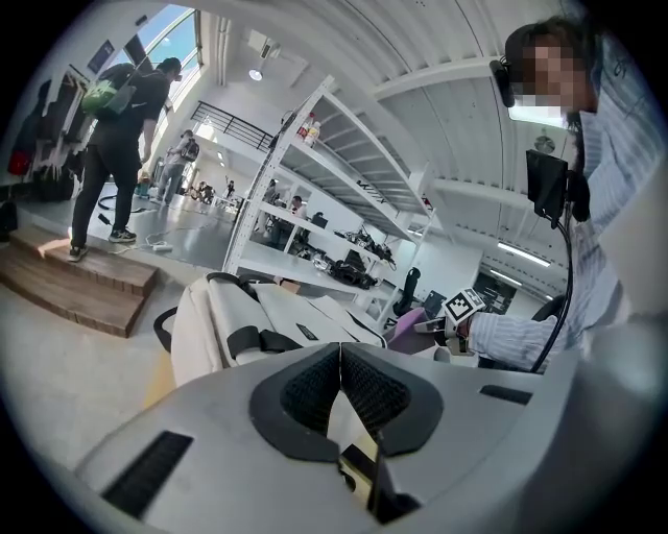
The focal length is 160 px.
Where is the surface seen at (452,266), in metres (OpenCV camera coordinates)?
(3.592, 0.005, 4.337)

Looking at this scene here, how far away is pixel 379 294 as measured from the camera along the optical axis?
200.0 centimetres

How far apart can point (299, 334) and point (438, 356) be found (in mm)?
750

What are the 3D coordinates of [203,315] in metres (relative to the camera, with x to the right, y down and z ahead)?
(-0.177, 0.065, 0.166)

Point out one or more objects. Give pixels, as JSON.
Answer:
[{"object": "backpack", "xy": [251, 323]}]

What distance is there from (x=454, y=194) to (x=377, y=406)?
3.74m

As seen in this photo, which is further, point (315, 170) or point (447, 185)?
point (447, 185)

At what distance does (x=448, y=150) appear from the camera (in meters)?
1.73

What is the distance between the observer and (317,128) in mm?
817

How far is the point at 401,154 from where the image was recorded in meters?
2.10

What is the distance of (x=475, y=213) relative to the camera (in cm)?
270.4

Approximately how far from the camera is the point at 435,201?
9.796 feet

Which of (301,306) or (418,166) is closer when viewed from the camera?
(301,306)

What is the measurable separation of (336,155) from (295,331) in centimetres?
183.0

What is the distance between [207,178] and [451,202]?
741.0 centimetres

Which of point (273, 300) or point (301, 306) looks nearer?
point (273, 300)

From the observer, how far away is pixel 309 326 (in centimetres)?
30.1

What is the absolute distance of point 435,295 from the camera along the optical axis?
178.58 inches
